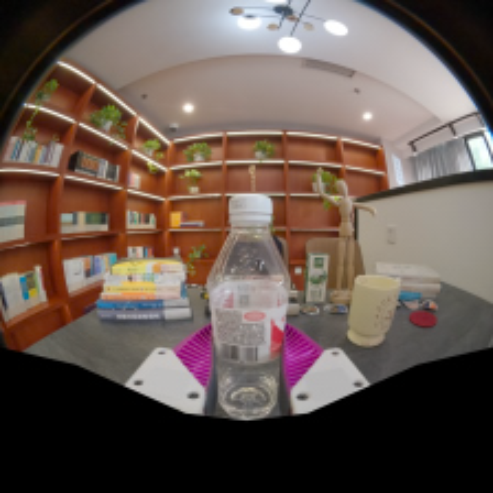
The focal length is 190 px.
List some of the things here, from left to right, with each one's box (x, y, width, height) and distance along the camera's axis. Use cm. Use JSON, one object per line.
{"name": "book", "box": [97, 308, 94, 11], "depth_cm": 37.7}
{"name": "green potted plant", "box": [143, 139, 18, 17], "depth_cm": 197.4}
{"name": "green potted plant", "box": [178, 169, 24, 25], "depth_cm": 242.2}
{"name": "green potted plant", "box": [183, 143, 28, 20], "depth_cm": 232.6}
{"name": "green potted plant", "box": [187, 244, 22, 33], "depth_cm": 259.4}
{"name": "green potted plant", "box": [253, 141, 22, 20], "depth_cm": 226.5}
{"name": "green white box", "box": [306, 253, 24, 51], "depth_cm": 46.5}
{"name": "wooden mannequin figure", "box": [317, 167, 59, 137], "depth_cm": 44.5}

